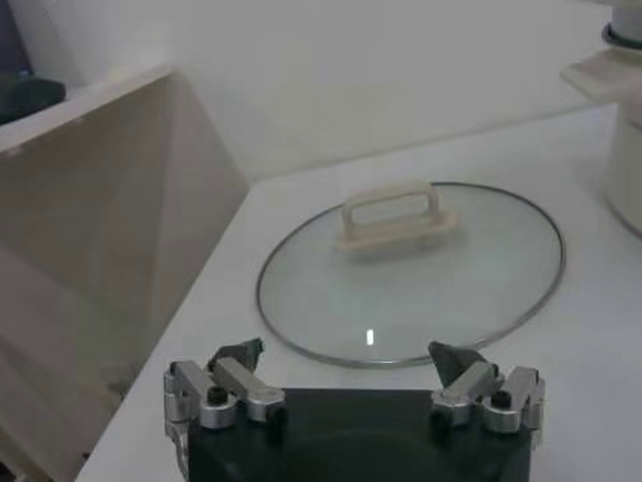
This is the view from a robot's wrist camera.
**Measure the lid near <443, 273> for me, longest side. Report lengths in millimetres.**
About 268 millimetres.

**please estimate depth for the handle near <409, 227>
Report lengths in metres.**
About 0.378 metres.

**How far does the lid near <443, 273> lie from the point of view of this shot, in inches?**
About 14.4 inches.

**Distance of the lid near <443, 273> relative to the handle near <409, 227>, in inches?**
About 1.9 inches.

